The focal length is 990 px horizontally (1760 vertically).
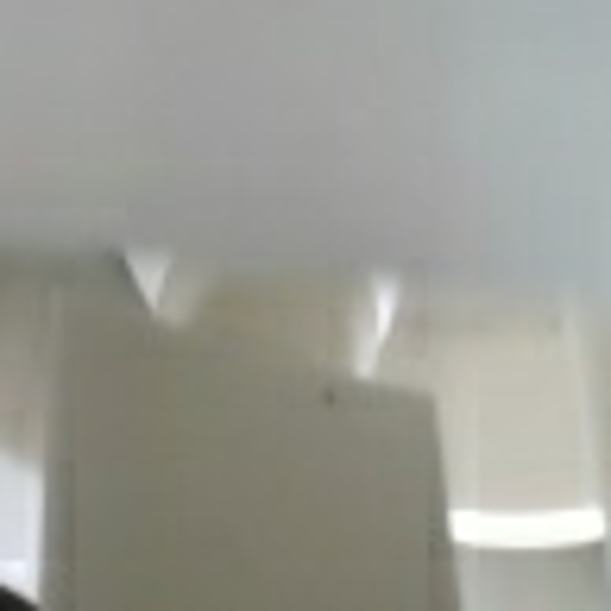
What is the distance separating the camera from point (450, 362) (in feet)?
0.496

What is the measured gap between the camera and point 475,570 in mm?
168

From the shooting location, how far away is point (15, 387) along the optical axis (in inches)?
6.06

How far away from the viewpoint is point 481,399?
146mm
